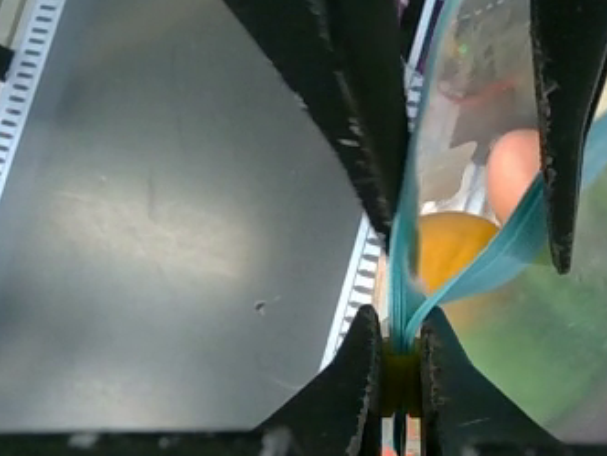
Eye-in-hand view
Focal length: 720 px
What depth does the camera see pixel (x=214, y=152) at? 0.565 m
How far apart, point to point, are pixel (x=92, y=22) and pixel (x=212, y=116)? 0.161 m
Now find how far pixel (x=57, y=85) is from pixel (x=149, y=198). 0.151 m
